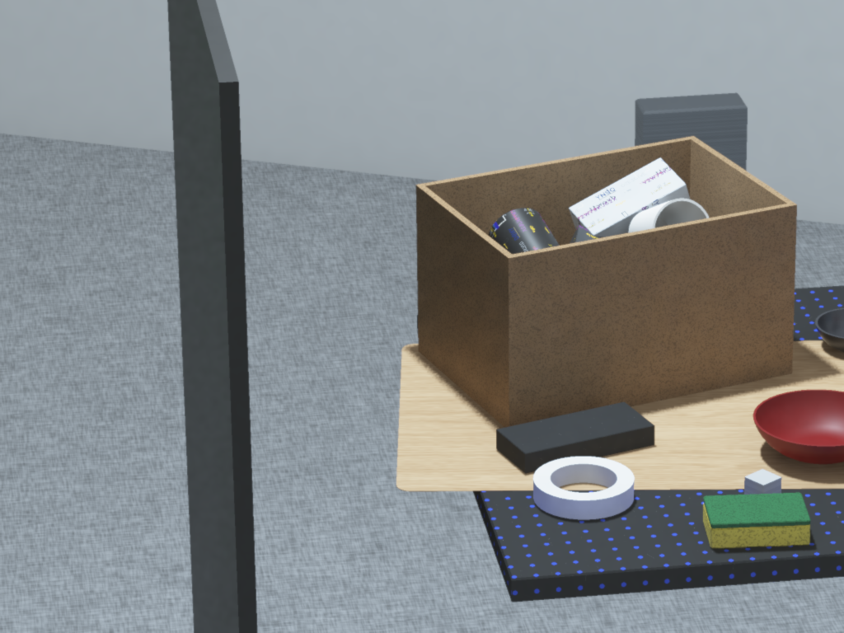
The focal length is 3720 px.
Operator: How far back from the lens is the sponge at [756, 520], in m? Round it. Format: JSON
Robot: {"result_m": 4.1}
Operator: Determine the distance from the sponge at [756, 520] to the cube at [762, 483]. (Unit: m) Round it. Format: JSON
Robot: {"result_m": 0.1}
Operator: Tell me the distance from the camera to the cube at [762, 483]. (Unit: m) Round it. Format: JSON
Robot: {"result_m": 4.2}
